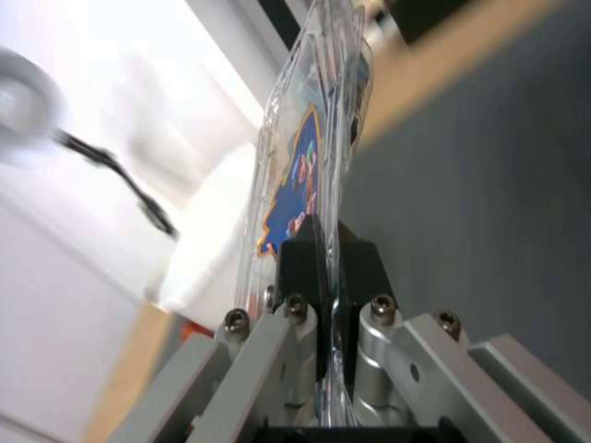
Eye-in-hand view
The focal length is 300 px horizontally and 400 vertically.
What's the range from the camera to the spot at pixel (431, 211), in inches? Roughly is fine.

13 inches

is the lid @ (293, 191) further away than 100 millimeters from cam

yes

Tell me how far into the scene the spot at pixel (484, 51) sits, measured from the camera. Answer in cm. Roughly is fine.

42 centimeters

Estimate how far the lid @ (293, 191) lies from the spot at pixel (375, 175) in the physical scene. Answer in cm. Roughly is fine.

32 centimeters

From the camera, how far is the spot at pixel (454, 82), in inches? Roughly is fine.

17 inches

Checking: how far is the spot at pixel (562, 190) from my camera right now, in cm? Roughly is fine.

24 centimeters

